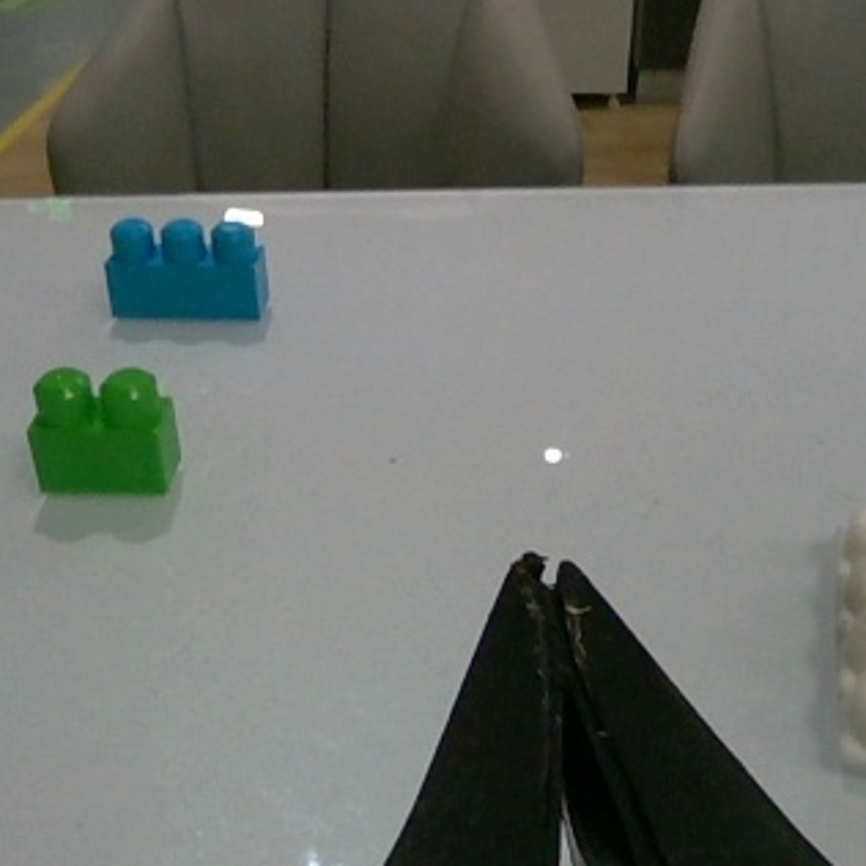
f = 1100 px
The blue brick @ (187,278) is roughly 6.1 centimetres across.
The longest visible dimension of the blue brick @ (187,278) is 10.1 centimetres.
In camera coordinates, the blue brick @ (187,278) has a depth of 67.8 centimetres.
